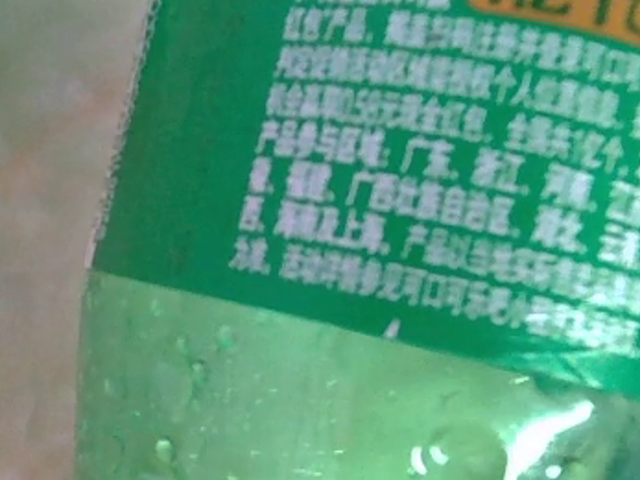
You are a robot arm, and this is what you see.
Determine whether the green bottle at (x=399, y=466) is positioned at a distance of less than 4 centimeters from the camera.
No.

Find the depth of the point at (x=126, y=451).
Roughly 5.9 centimeters.

How far off is the point at (x=251, y=54) from whoever took this picture?
Roughly 5.9 centimeters.

Let me know the depth of the point at (x=207, y=82).
Roughly 6.0 centimeters.

What is the true 3D distance from the point at (x=238, y=141) to the green bottle at (x=399, y=466)?
Roughly 2.8 centimeters.

How far away does the point at (x=447, y=444) sit from the point where this was shot?
Roughly 5.4 centimeters.

Camera-to-point at (x=605, y=368) range?
Roughly 5.5 centimeters.

